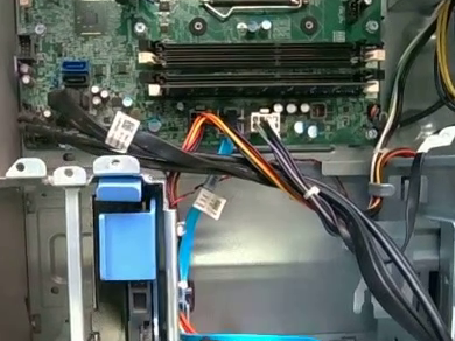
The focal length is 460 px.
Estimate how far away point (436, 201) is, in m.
0.255
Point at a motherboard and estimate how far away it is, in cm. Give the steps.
Pixel: (168, 25)
Edge pixels: (19, 37), (379, 37)
Size in pixels = 379 − 19 = 360 px
Physical size ≈ 24.1 cm
Depth = focal length × physical size / size in pixels = 460 × 24.1 / 360 = 30.8 cm
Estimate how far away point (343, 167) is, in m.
0.327
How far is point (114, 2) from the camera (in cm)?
30.6
